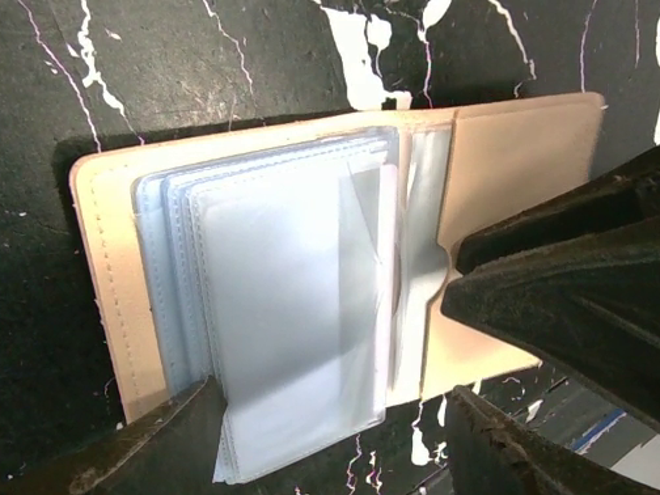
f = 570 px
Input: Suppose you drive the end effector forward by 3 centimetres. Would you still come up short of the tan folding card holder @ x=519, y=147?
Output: Yes.
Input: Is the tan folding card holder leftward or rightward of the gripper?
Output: right
